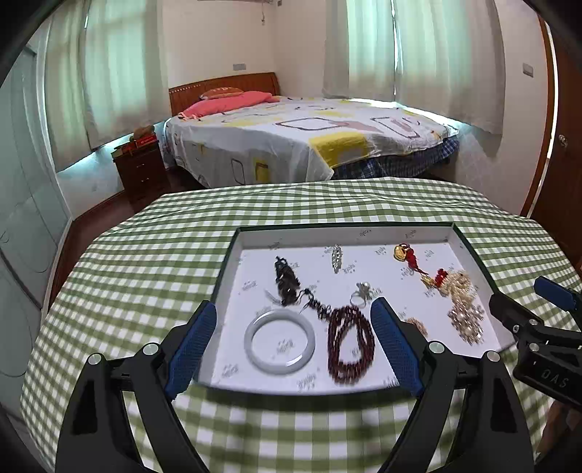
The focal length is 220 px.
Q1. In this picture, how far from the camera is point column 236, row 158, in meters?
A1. 0.81 m, roughly.

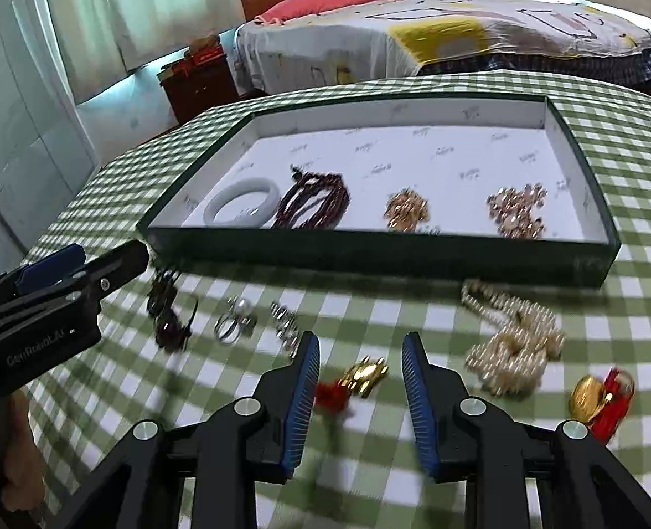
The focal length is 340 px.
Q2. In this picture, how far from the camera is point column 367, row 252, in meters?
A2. 0.18 m, roughly.

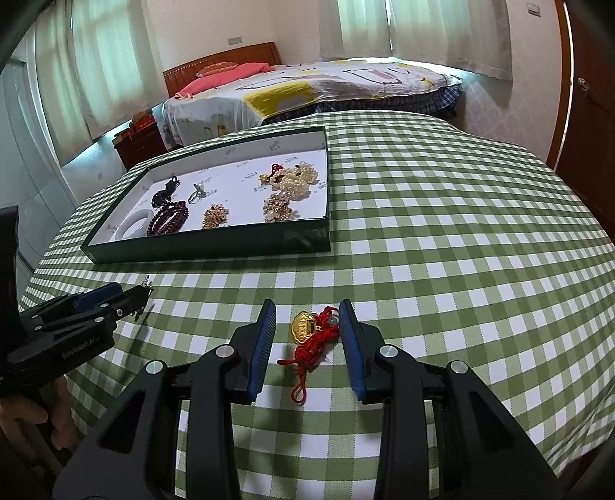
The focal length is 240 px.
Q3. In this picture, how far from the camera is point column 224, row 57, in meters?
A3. 1.87 m, roughly.

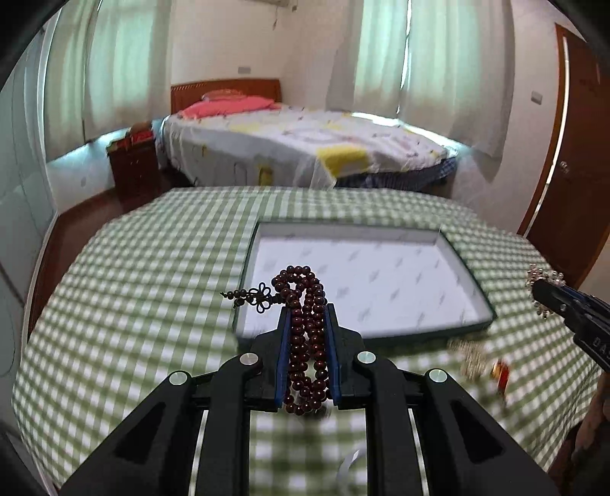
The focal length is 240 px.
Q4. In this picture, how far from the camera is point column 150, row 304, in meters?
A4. 0.26 m, roughly.

